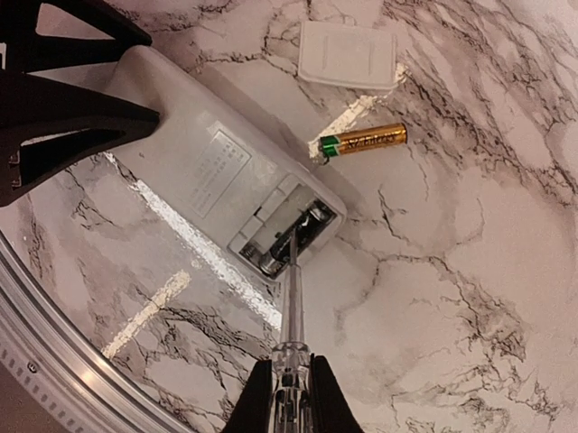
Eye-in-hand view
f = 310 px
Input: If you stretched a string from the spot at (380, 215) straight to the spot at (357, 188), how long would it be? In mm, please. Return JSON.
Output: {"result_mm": 18}
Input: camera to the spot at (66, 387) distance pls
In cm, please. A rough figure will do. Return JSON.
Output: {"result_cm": 18}
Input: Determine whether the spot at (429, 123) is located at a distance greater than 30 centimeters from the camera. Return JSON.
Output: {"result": false}
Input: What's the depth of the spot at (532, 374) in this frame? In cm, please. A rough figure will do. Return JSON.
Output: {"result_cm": 17}
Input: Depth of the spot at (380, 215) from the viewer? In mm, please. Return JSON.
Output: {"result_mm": 154}
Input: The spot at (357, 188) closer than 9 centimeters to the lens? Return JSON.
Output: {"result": false}
